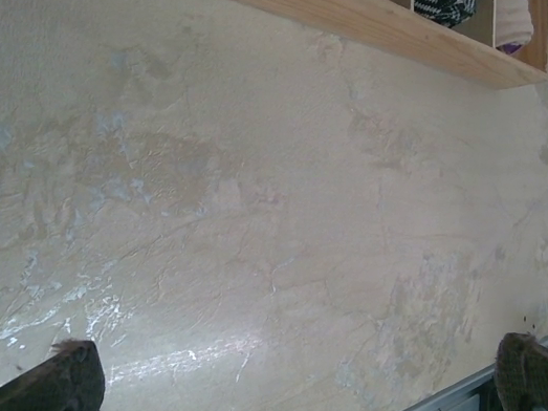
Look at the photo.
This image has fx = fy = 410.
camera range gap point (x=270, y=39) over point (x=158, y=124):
0.04 metres
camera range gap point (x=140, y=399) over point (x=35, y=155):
0.03 metres
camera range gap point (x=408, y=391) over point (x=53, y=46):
0.16 metres
